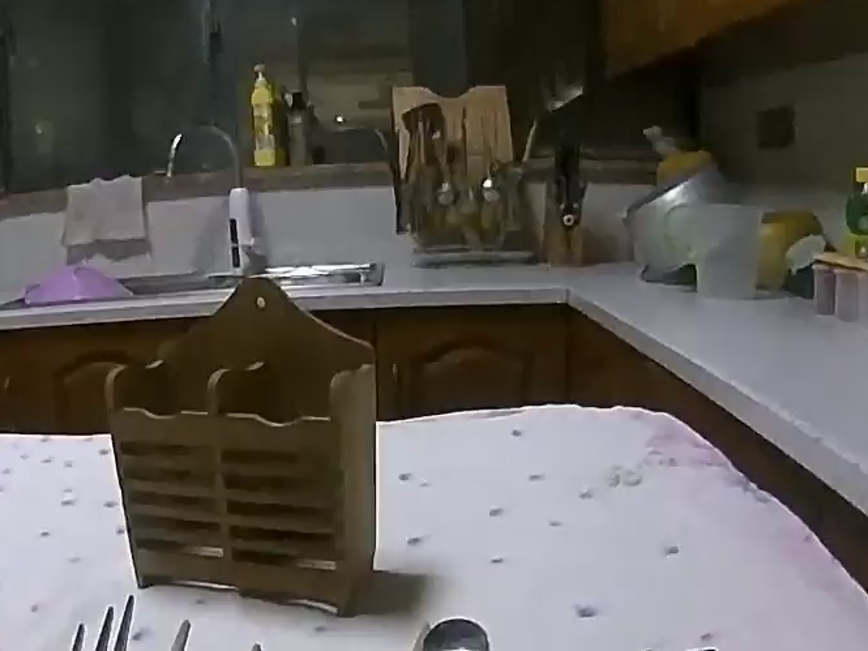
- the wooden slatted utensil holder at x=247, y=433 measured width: 156 mm.
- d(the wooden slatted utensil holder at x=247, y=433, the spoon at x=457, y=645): 161 mm.
